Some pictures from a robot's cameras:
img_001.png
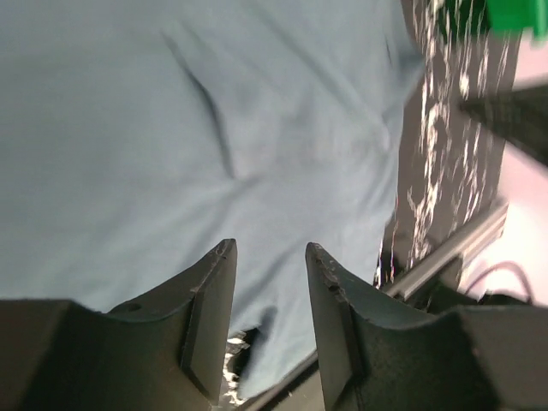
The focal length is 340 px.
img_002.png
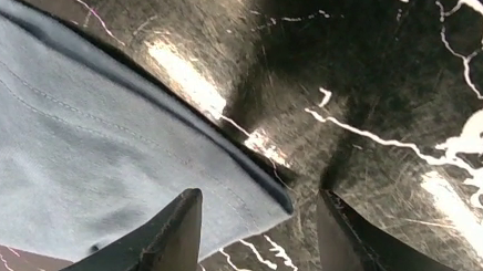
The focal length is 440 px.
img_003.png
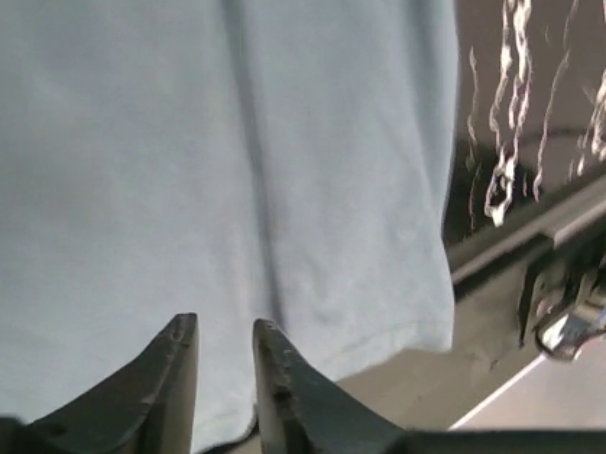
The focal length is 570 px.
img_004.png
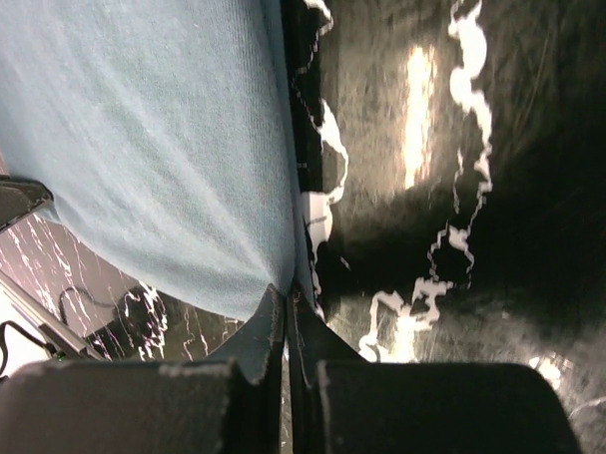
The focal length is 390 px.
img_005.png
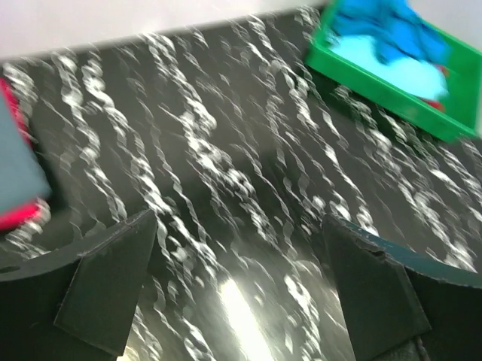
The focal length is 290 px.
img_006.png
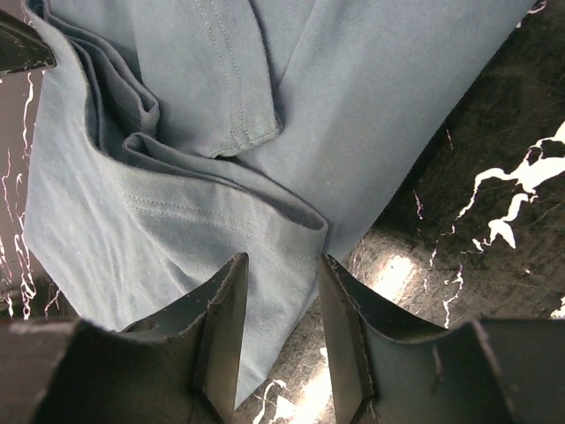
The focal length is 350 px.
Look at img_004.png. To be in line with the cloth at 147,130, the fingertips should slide 5 centimeters left.
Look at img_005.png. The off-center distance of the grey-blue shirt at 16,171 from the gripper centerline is 28 centimeters left.
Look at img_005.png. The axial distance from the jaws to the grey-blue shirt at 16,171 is 16 centimeters.
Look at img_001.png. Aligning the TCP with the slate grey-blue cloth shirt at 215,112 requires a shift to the left.
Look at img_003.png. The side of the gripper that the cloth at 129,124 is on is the left.
